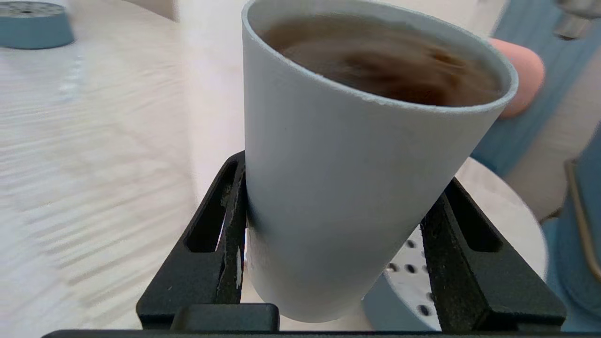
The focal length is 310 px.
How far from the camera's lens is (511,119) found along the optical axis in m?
0.993

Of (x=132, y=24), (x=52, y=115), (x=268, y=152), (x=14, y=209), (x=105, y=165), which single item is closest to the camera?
(x=268, y=152)

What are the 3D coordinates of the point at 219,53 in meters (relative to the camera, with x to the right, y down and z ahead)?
(-0.042, -0.061, 0.156)

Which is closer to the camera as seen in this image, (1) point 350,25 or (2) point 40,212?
(1) point 350,25

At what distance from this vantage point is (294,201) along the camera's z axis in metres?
0.073

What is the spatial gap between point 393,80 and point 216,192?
7.0 cm

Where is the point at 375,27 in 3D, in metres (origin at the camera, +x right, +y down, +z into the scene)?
(0.024, -0.047, 0.099)

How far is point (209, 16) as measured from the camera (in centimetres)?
14.9

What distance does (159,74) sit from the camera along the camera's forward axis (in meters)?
0.534

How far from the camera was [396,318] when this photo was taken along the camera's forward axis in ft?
0.677

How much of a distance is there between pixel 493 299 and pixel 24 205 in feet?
1.204

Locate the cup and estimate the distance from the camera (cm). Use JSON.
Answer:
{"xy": [347, 179], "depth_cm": 6.2}

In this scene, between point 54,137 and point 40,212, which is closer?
point 40,212

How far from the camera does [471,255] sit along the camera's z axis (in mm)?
72

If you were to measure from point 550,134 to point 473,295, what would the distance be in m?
1.206

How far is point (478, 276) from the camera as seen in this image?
66mm

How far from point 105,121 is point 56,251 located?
0.690 ft

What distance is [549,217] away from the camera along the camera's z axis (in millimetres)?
995
